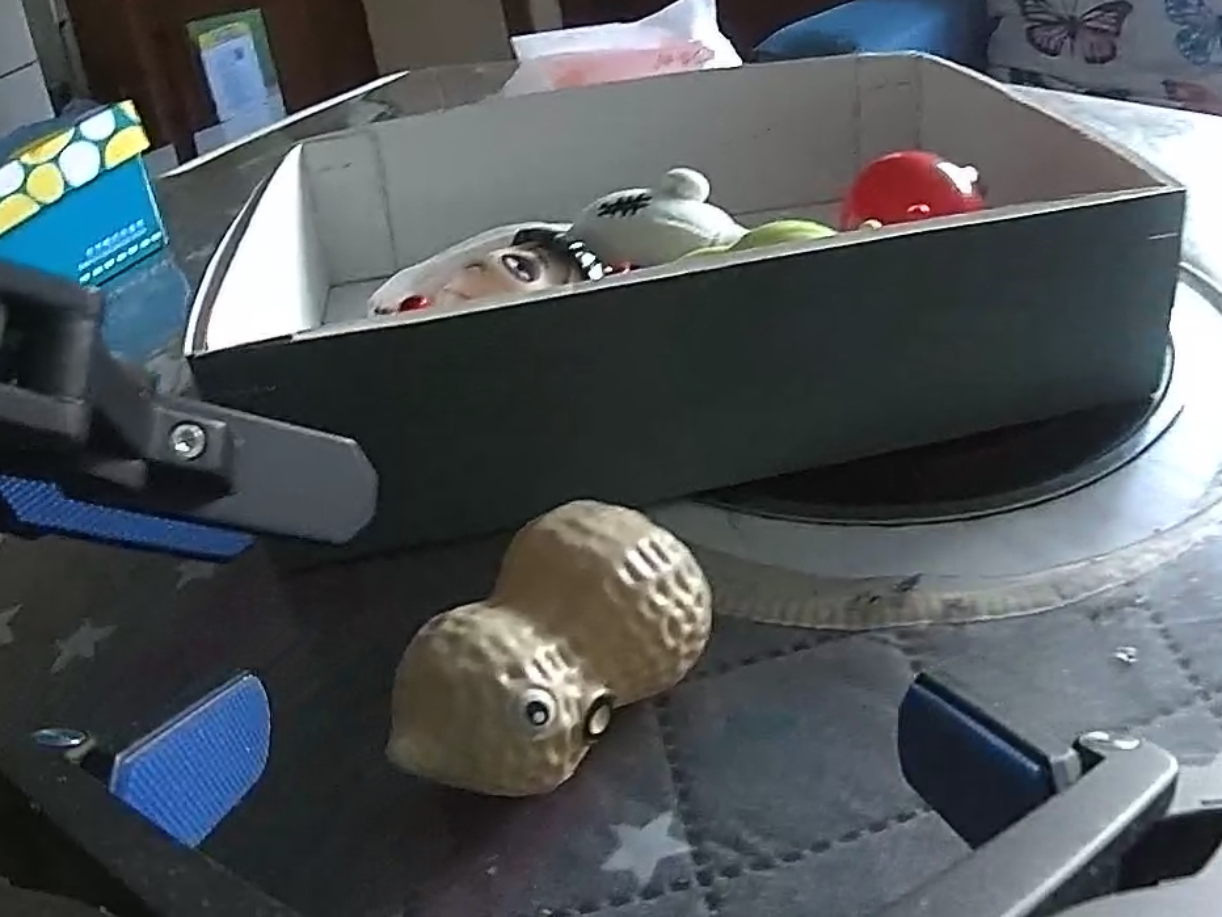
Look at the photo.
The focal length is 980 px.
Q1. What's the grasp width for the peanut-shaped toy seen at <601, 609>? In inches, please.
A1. 1.4in

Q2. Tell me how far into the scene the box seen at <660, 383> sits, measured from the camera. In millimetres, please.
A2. 244mm

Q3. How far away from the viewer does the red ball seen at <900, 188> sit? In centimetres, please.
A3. 28.7cm

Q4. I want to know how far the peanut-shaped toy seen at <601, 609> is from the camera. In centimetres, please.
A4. 18.5cm

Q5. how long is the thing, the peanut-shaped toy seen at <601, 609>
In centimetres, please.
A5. 6.8cm

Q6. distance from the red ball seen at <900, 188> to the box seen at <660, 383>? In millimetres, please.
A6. 111mm

